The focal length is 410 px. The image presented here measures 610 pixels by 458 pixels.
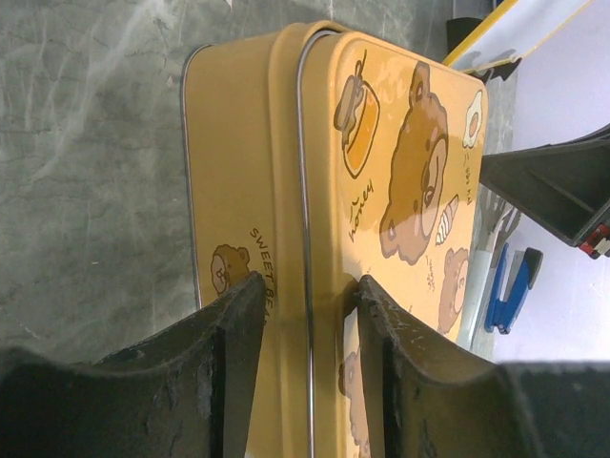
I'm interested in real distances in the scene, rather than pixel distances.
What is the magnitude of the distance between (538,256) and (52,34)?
68.3 cm

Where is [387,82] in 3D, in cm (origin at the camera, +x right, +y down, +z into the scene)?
(3.0, -5.3, 14.6)

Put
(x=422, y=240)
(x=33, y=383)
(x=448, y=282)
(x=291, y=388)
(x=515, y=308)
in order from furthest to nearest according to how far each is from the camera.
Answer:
(x=515, y=308) → (x=448, y=282) → (x=422, y=240) → (x=291, y=388) → (x=33, y=383)

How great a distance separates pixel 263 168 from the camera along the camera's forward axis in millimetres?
136

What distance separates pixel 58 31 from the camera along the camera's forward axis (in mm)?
126

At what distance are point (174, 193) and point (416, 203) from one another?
0.10 metres

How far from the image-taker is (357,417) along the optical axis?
0.520ft

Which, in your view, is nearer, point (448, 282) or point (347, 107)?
point (347, 107)

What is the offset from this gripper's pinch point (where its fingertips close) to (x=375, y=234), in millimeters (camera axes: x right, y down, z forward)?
(24, -16, 6)

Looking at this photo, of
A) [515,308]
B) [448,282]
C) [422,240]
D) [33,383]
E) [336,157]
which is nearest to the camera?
[33,383]

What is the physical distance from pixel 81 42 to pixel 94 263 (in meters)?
0.07

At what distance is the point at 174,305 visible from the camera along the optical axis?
168mm

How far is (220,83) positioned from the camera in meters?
0.14

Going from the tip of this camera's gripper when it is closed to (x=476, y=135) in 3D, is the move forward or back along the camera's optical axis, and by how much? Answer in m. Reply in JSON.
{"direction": "forward", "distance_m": 0.093}

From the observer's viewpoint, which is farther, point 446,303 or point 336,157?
point 446,303

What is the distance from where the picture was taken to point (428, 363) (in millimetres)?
71

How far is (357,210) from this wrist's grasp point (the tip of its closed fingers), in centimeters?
3.0

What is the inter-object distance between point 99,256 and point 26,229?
0.077 ft

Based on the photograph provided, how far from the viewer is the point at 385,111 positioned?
148mm

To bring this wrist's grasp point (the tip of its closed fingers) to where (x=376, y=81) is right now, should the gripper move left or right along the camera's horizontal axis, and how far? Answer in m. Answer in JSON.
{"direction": "right", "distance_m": 0.022}

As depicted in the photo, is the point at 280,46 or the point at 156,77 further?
the point at 156,77

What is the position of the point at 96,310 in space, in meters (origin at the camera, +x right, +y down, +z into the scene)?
(-0.070, 0.028, 0.143)

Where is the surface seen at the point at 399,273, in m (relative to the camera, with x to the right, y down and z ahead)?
(0.043, 0.020, 0.182)

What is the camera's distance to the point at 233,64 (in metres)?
0.14

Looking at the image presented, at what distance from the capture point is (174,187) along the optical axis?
0.16 meters

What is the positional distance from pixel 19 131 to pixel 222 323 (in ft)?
0.28

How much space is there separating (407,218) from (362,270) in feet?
0.14
